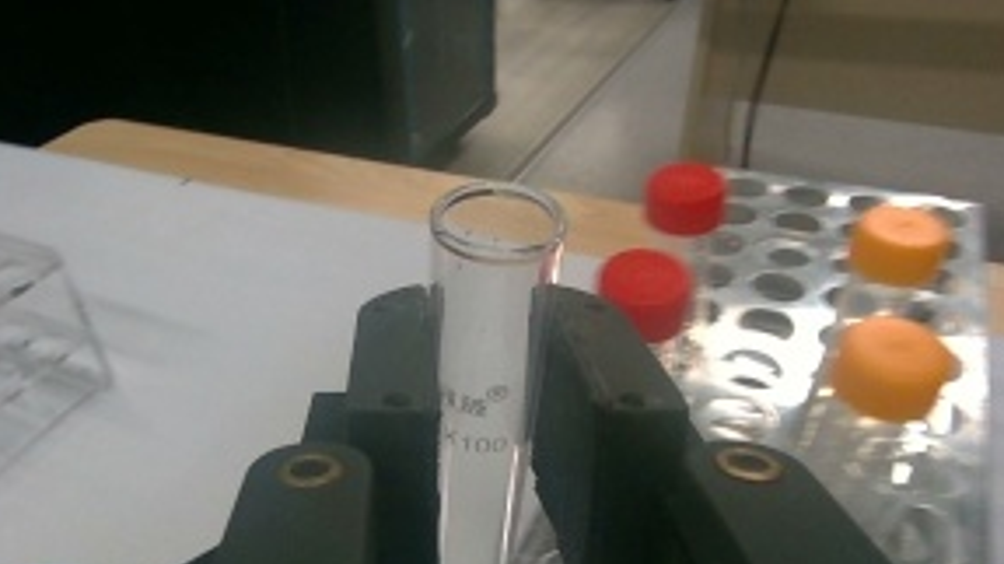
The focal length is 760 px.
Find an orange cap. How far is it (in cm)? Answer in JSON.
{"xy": [897, 362], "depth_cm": 14.7}
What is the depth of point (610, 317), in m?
0.095
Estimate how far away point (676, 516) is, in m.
0.075
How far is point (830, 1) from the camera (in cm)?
122.1
